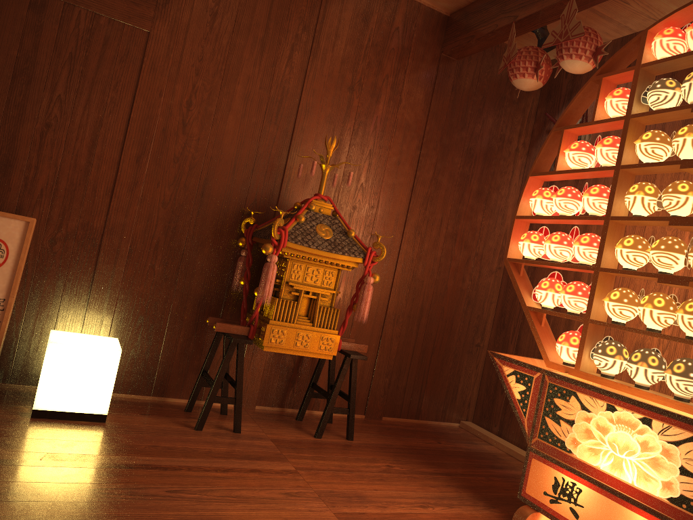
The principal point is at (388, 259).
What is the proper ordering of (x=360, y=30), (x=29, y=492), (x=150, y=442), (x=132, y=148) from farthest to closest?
1. (x=360, y=30)
2. (x=132, y=148)
3. (x=150, y=442)
4. (x=29, y=492)

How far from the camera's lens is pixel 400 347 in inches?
146

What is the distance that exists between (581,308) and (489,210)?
4.77 feet

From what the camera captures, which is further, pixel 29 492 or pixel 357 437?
pixel 357 437

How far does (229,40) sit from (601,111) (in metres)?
1.89

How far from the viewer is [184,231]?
10.1 ft

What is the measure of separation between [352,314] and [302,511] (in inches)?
61.8

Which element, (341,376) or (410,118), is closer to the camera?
(341,376)

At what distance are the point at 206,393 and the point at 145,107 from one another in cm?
150

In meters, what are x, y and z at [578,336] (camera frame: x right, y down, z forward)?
(0.82, 0.33, 2.59)

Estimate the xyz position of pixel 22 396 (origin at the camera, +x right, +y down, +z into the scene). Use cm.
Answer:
(-163, 61, 267)

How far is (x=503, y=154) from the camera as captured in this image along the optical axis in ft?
13.0

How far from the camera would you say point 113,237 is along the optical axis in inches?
115

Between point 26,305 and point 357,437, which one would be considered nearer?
point 26,305

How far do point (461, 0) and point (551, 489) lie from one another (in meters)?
2.69

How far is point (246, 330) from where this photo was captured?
284 centimetres

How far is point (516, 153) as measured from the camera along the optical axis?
4.02 m

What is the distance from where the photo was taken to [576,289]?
8.54ft

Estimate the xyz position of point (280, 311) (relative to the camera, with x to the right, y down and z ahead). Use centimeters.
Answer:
(-51, 24, 284)

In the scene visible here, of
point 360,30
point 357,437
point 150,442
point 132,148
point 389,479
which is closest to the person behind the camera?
point 150,442

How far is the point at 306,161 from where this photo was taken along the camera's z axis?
10.9ft

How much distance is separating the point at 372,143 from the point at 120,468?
85.7 inches

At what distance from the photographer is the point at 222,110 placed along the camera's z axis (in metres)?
3.12
